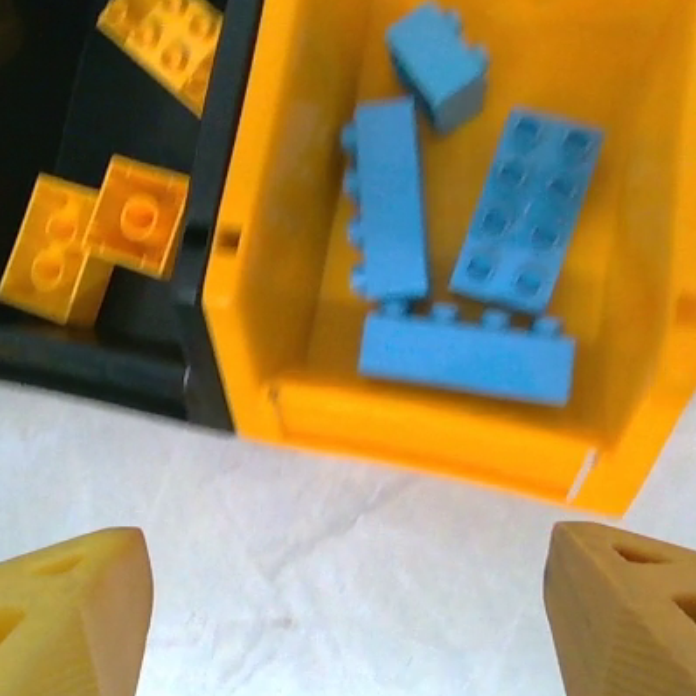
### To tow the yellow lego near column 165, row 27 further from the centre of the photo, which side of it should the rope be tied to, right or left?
left

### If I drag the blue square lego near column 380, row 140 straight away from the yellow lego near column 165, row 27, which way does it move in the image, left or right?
right

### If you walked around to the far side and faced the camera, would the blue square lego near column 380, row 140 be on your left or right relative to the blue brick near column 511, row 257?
right

